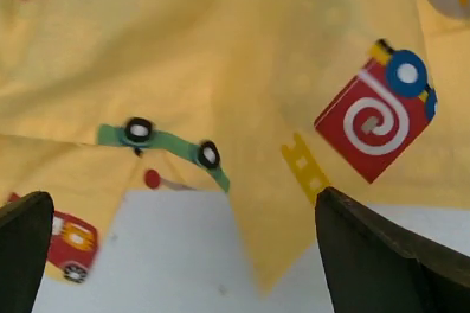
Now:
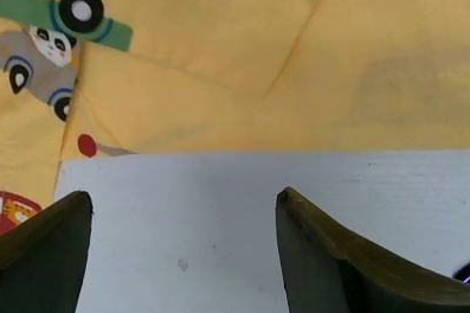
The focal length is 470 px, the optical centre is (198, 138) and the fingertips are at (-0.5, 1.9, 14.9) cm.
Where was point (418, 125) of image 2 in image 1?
[437, 188]
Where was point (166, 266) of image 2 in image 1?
[207, 290]
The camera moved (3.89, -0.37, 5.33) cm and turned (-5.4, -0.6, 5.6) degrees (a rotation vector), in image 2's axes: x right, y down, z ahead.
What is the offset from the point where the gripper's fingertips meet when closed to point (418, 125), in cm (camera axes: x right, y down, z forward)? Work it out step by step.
In image 1: (437, 188)
Lens distortion: small, but the parallax is too slight for a reliable depth
Estimated depth ≈ 19.2 cm
Right of the camera = (x - centre x) · depth / focal length = (418 - 198) · 19.2 / 470 = 9.0 cm
Down from the camera = (y - centre y) · depth / focal length = (125 - 138) · 19.2 / 470 = -0.5 cm
Offset = (right, down, depth) - fingertips = (9.0, -0.5, 19.2) - (-0.5, 1.9, 14.9) = (9.5, -2.4, 4.3) cm
Between the fingers? no
